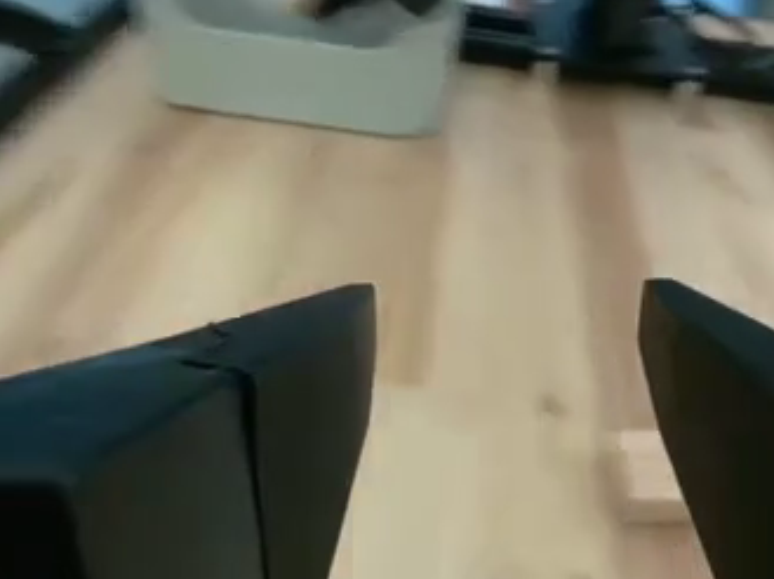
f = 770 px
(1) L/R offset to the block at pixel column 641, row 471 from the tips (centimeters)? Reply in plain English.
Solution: 6.2 centimeters to the right, more or less.
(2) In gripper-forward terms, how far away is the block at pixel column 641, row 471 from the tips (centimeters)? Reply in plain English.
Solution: Close to 12.2 centimeters.
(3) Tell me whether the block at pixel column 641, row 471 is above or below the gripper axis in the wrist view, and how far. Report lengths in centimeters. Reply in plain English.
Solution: 13.2 centimeters down in the tool frame.
